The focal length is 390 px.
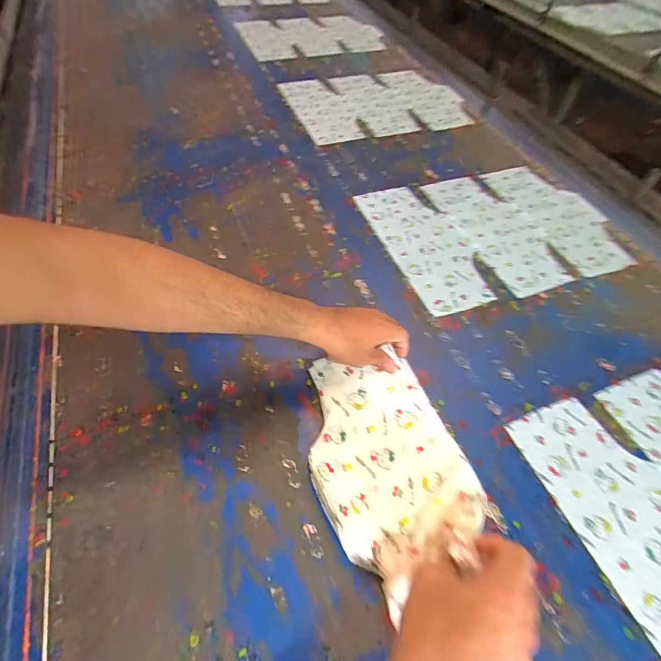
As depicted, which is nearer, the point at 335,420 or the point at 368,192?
the point at 335,420

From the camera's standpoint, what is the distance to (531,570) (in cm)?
29.4

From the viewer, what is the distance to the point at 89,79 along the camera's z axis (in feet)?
3.316

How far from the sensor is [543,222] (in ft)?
2.431

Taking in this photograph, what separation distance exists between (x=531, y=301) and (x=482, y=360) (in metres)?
0.158

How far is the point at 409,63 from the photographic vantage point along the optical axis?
1.149 meters

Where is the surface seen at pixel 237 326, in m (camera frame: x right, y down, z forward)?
(-0.101, -0.004, 0.420)

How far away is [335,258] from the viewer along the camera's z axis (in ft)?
2.215

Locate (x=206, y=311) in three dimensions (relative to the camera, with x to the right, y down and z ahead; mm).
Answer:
(-122, -19, 380)

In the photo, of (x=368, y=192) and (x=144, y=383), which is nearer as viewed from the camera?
(x=144, y=383)

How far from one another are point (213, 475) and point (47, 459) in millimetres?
197

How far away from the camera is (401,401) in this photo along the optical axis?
490 millimetres

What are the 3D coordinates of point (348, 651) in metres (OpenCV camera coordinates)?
(0.017, 0.299, 0.360)

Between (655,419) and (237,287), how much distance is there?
0.557 m

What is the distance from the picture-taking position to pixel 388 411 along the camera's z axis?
1.571 feet

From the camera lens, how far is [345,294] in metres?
0.623

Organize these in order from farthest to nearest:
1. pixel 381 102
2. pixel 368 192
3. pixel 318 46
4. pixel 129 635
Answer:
pixel 318 46 > pixel 381 102 > pixel 368 192 > pixel 129 635

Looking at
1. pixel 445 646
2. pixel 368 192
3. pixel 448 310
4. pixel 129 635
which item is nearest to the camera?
pixel 445 646

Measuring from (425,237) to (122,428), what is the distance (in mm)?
570

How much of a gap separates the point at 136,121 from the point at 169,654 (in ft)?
3.253

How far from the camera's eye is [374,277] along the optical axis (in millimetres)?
646

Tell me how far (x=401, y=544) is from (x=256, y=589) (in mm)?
152
